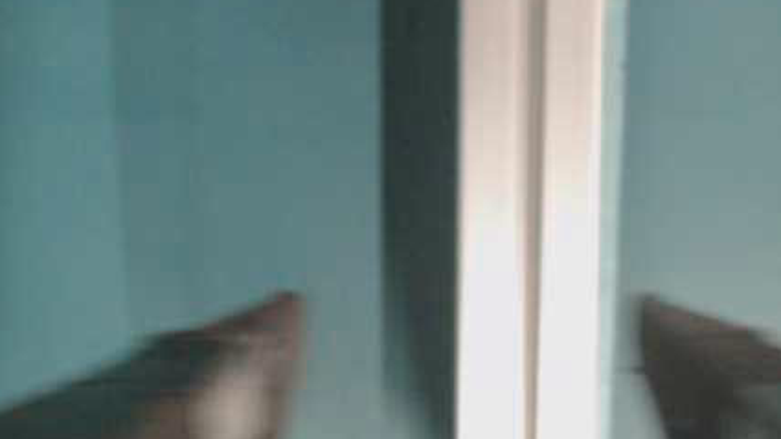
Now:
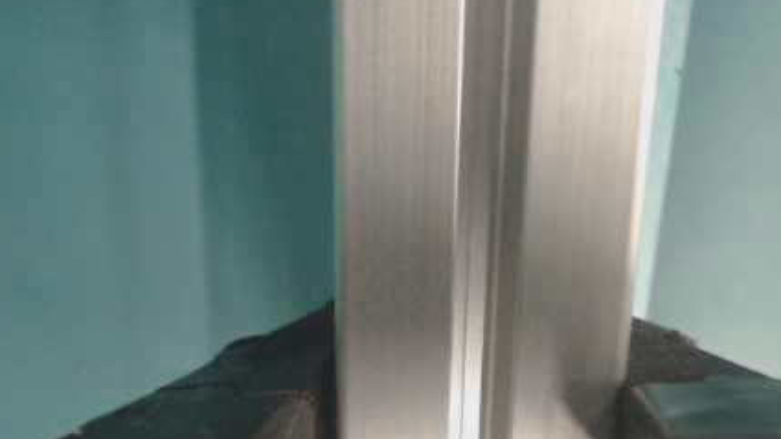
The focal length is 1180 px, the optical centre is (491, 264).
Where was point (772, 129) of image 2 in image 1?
[708, 65]
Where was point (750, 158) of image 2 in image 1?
[695, 87]
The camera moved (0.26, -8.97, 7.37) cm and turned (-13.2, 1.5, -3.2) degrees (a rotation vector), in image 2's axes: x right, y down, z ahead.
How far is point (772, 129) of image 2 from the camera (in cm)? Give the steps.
In image 1: (708, 65)
Lens distortion: small
Without the rotation = (708, 65) rotated by (13.2, -1.5, 3.2) degrees = (709, -217)
Parallax in y = -217 − 129 = -346 px
Pixels from centre = -217 − 264 = -481 px
Depth = (focal length × move down − pixels from centre × move ahead) / parallax = (1180 × (-8.97) − (-481) × 7.37) / (-346) = (-10584.6 − (-3544.97)) / (-346) = -7039.63 / (-346) = 20.3 cm
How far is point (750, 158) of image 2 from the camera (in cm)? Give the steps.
In image 1: (695, 87)
Lens distortion: small
Without the rotation = (695, 87) rotated by (13.2, -1.5, 3.2) degrees = (693, -193)
Parallax in y = -193 − 158 = -351 px
Pixels from centre = -193 − 264 = -457 px
Depth = (focal length × move down − pixels from centre × move ahead) / parallax = (1180 × (-8.97) − (-457) × 7.37) / (-351) = (-10584.6 − (-3368.09)) / (-351) = -7216.51 / (-351) = 20.6 cm
